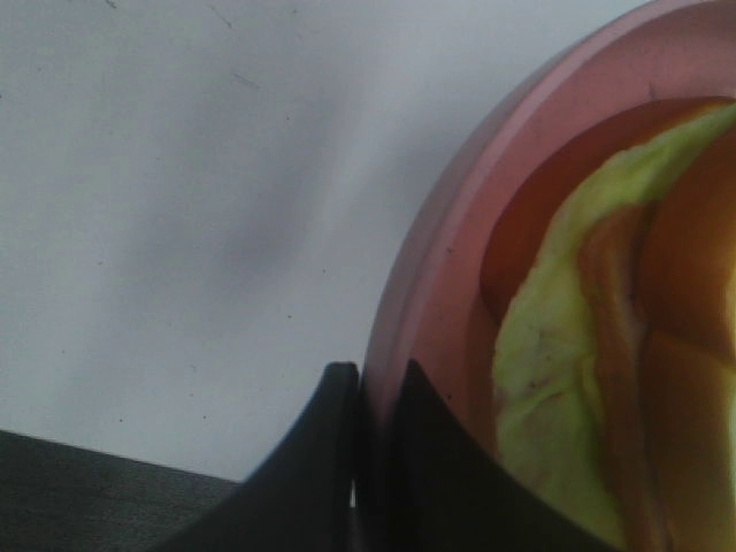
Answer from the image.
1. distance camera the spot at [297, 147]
0.264 m
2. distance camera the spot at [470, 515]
0.066 m
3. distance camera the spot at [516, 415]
0.128 m
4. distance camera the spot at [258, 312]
0.263 m
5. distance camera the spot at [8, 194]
0.213 m
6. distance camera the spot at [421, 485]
0.073 m
